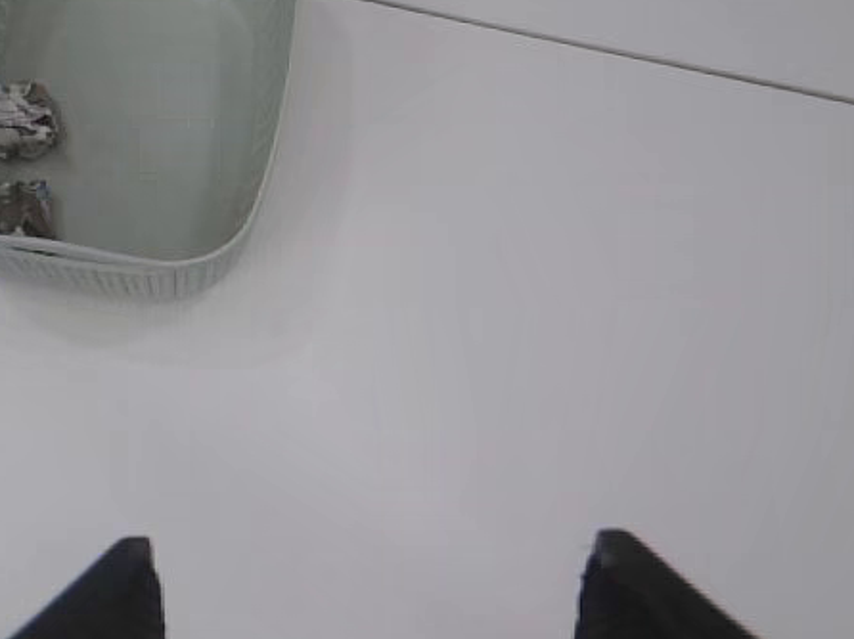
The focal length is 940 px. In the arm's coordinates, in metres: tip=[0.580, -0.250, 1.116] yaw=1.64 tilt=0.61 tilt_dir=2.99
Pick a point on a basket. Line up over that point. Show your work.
Basket: at (157, 41)
Going straight down, the gripper lands at: (246, 533)
Error right in the picture ≈ -0.048 m
Error up in the picture ≈ 0.256 m
Picture right, in the arm's axes = (cos(yaw), sin(yaw)) = (cos(1.64), sin(1.64)) = (-0.069, 0.998)
Picture up, in the arm's axes = (-sin(yaw), cos(yaw)) = (-0.998, -0.069)
Move = error right × picture right + error up × picture up = -0.048 × (-0.069, 0.998) + 0.256 × (-0.998, -0.069) = (-0.252, -0.066) m
Target = tip + move = (0.580, -0.250) + (-0.252, -0.066) = (0.328, -0.316) m
Length of the move = √((-0.252)² + (-0.066)²) = 0.260 m
Lined up to begin with (within 0.02 m)? 0.260 ≥ 0.02, so no
